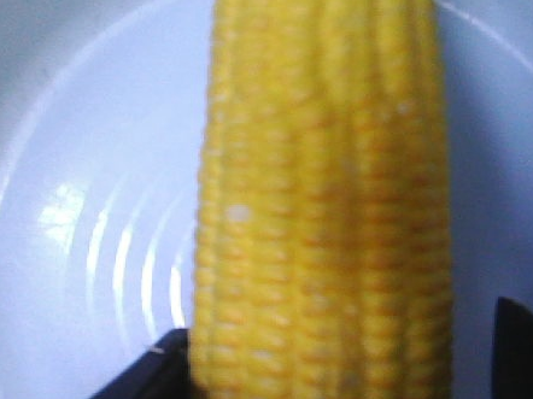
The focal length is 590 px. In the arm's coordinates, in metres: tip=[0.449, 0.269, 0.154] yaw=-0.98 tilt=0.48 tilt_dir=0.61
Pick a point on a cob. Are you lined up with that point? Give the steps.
Cob: pixel (321, 230)
Where the gripper would land: (356, 368)
Offset right in the image ≈ -0.005 m
Offset up in the image ≈ 0.025 m
Image right, in the arm's axes = (cos(yaw), sin(yaw)) = (cos(-0.98), sin(-0.98)) = (0.557, -0.830)
Image up, in the arm's axes = (-sin(yaw), cos(yaw)) = (0.830, 0.557)
Move = offset right × image right + offset up × image up = -0.005 × (0.557, -0.830) + 0.025 × (0.830, 0.557) = (0.018, 0.018) m
Target = tip + move = (0.449, 0.269) + (0.018, 0.018) = (0.467, 0.287) m
Length of the move = √(0.018² + 0.018²) = 0.025 m
Lined up (within 0.02 m)? 0.025 ≥ 0.02, so no
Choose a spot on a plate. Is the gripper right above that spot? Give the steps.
Plate: pixel (66, 172)
Where the gripper would land: (356, 368)
Offset right in the image ≈ -0.067 m
Offset up in the image ≈ 0.044 m
Image right, in the arm's axes = (cos(yaw), sin(yaw)) = (cos(-0.98), sin(-0.98)) = (0.557, -0.830)
Image up, in the arm's axes = (-sin(yaw), cos(yaw)) = (0.830, 0.557)
Move = offset right × image right + offset up × image up = -0.067 × (0.557, -0.830) + 0.044 × (0.830, 0.557) = (-0.001, 0.080) m
Target = tip + move = (0.449, 0.269) + (-0.001, 0.080) = (0.448, 0.349) m
Length of the move = √((-0.001)² + 0.080²) = 0.080 m
Lined up (within 0.02 m)? 0.080 ≥ 0.02, so no
